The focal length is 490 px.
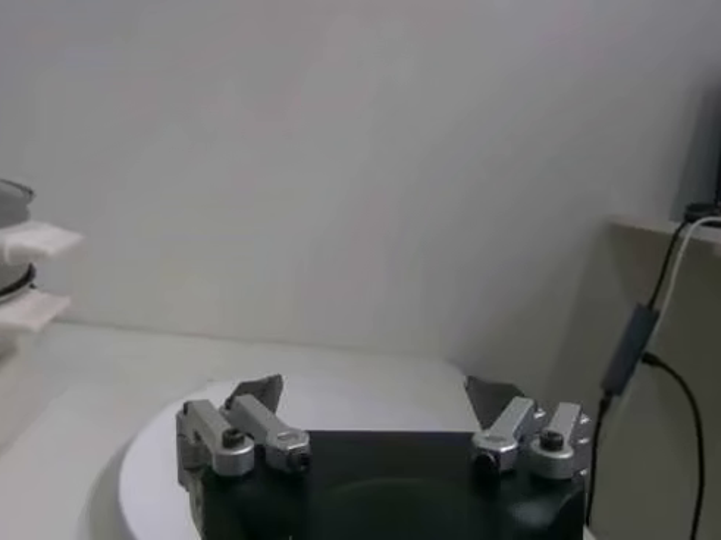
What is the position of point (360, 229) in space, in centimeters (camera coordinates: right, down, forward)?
(0.0, -5.8, 70.4)

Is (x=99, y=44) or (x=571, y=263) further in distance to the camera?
(x=571, y=263)

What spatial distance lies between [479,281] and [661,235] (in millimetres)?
304

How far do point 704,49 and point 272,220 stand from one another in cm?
68.0

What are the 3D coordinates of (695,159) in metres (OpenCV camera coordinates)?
(0.517, -0.171, 0.756)

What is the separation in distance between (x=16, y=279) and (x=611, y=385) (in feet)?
2.055

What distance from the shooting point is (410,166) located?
696 mm

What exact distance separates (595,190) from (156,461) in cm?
68.9

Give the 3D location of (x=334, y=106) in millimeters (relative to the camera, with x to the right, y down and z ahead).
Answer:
(-36, -223, 665)

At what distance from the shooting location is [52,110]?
636 mm

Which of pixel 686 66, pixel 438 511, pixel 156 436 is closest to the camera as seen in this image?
pixel 438 511

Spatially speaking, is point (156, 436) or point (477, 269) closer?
point (156, 436)

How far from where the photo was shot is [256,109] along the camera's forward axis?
65.3 cm

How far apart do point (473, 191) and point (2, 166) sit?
25.55 inches

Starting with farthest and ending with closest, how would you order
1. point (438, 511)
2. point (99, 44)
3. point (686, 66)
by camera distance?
1. point (686, 66)
2. point (99, 44)
3. point (438, 511)

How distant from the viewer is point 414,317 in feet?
2.436

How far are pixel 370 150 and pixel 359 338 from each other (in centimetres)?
27.6

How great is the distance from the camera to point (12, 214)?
0.357 meters

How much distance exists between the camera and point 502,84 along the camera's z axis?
691mm

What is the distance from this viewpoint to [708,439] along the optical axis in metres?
0.830

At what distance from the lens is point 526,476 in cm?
14.5

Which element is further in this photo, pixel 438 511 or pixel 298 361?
pixel 298 361

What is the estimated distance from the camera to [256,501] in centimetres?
12.9
